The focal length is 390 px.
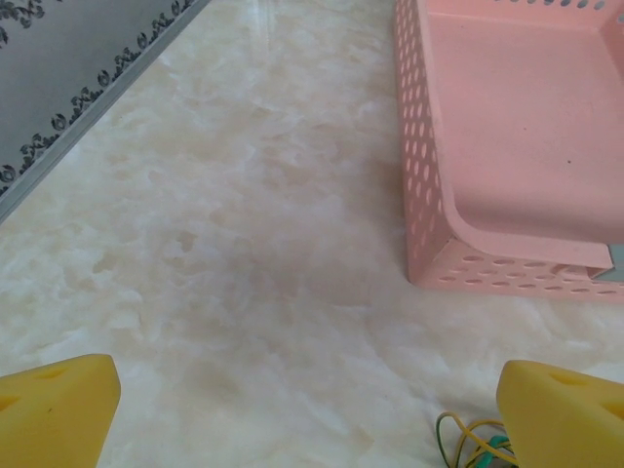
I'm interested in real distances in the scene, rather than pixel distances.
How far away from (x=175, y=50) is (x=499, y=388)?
0.333 m

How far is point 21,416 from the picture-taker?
0.065 metres

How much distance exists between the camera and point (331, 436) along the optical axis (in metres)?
0.190

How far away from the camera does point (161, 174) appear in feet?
0.843

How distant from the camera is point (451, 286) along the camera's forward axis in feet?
0.701

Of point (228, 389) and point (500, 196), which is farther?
point (500, 196)

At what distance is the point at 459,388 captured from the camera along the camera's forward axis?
0.203m

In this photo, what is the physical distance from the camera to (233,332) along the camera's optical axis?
21.1cm

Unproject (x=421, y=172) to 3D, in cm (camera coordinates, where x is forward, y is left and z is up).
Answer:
(19.7, -6.0, 3.3)

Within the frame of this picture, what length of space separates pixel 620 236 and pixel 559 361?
0.330ft

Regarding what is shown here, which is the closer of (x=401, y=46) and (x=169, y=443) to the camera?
(x=169, y=443)

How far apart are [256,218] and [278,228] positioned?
1.5cm

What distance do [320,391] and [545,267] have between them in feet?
0.410

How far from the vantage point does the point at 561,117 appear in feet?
0.961

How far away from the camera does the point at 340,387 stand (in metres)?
0.200

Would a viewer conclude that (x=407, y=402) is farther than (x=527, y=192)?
No

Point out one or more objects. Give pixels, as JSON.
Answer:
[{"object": "cables", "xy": [470, 442]}]

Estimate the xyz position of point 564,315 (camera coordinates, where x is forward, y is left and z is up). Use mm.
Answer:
(224, -153, -46)
